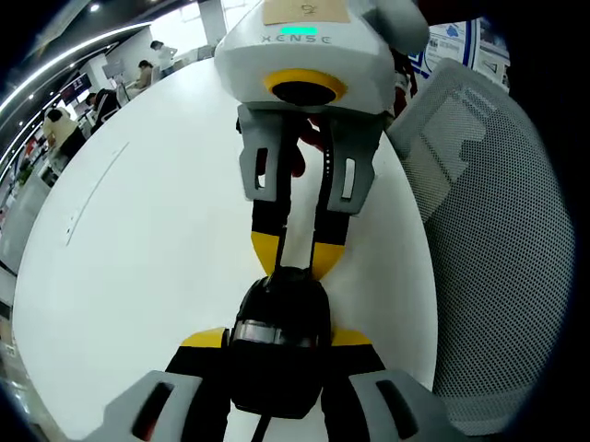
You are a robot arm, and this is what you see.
- Pick the nearer of point <243, 125> and point <362, 215>.
= point <243, 125>
- What is the true 3D distance from point <146, 361> to point <193, 233>? In cm, please.
= 15.2
- What's the as-the-crow-flies distance from point <348, 308> to point <362, 215>? In cm, please.
= 9.9
- What is the distance between the camera and point <359, 209>? In cm, please.
= 12.0
- I'm wondering how far point <243, 125> is from point <231, 217>. In cm, please.
= 10.9
- Is the distance from the camera to point <348, 308> smaller than the distance from the camera to point <231, 217>?
= Yes
